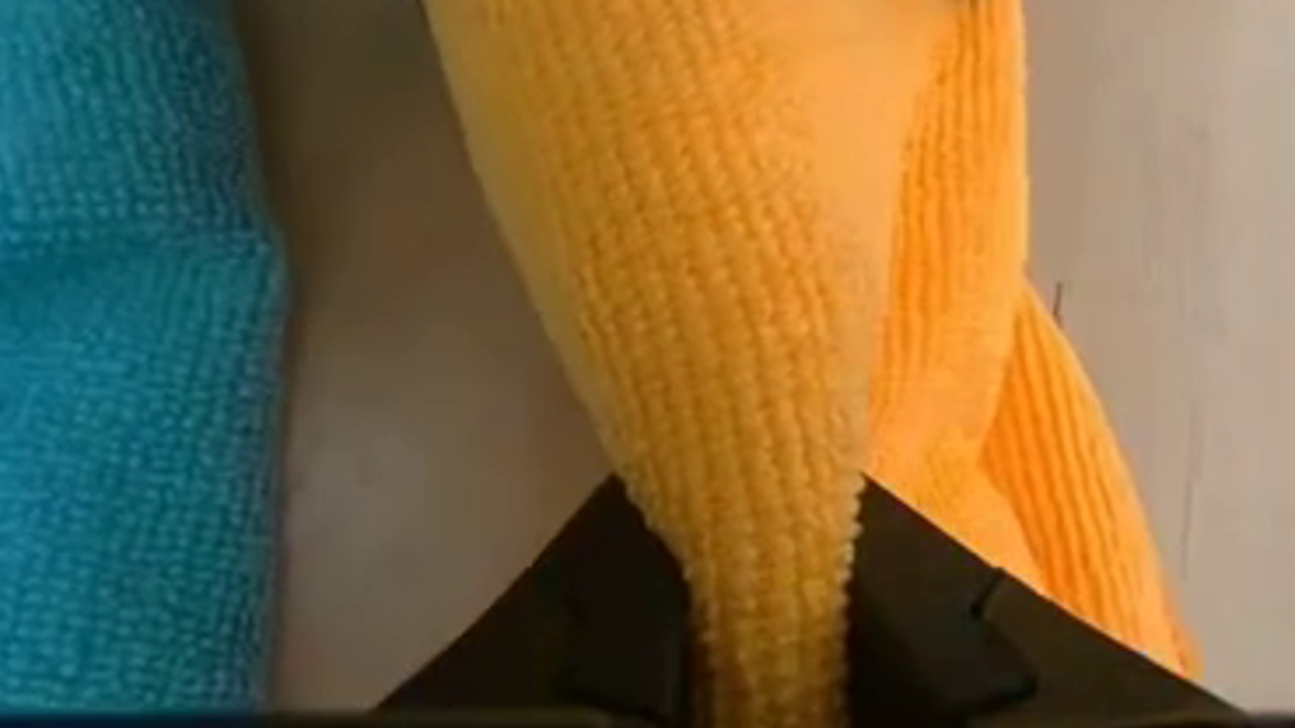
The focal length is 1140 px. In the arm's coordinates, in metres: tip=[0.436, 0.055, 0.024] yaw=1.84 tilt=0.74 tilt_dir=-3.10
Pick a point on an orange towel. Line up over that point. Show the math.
Orange towel: at (733, 68)
Going straight down, the gripper lands at: (748, 473)
Error right in the picture: about -0.009 m
Error up in the picture: about 0.026 m
Picture right, in the arm's axes = (cos(yaw), sin(yaw)) = (cos(1.84), sin(1.84)) = (-0.266, 0.964)
Picture up, in the arm's axes = (-sin(yaw), cos(yaw)) = (-0.964, -0.266)
Move = error right * picture right + error up * picture up = -0.009 * (-0.266, 0.964) + 0.026 * (-0.964, -0.266) = (-0.023, -0.016) m
Target = tip + move = (0.436, 0.055) + (-0.023, -0.016) = (0.413, 0.039) m
Distance to move = sqrt((-0.023)^2 + (-0.016)^2) = 0.028 m
Lined up before moving (within 0.02 m)? 0.028 >= 0.02, so no
